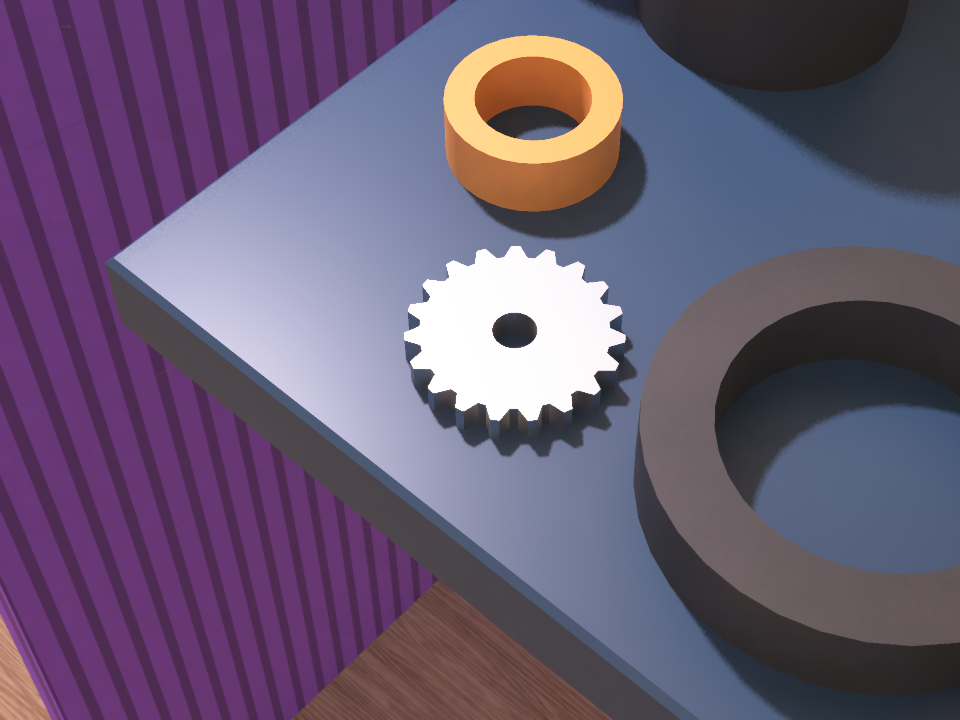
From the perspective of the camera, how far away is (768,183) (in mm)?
480

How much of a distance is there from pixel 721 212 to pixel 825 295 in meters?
0.06

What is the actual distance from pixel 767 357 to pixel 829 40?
0.11 meters

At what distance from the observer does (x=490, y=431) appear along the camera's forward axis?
1.406 feet

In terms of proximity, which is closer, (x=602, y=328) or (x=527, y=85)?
(x=602, y=328)

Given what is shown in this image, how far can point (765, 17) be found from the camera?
480 millimetres

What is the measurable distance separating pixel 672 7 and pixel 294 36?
299 mm

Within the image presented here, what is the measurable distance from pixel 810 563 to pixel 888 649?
0.03 m

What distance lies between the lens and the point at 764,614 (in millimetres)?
378

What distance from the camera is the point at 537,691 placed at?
3.896 ft

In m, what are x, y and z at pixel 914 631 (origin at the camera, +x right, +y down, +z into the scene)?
(0.092, 0.058, 0.371)

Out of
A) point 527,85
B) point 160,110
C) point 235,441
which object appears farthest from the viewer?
point 235,441

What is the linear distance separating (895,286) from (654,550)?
89 mm

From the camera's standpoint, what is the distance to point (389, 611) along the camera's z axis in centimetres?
120.3

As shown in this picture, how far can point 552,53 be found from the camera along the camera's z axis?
48.4 cm

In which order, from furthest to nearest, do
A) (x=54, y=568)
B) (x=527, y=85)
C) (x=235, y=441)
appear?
(x=235, y=441), (x=54, y=568), (x=527, y=85)

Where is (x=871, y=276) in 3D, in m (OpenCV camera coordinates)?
(0.096, -0.021, 0.429)

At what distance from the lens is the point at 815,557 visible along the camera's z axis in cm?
38.2

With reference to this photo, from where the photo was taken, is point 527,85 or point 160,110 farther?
point 160,110

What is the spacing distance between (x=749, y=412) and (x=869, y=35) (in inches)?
5.02

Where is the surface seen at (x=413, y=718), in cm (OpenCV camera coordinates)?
(-4.5, 24.1, 117.7)

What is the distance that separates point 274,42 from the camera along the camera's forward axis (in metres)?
0.75
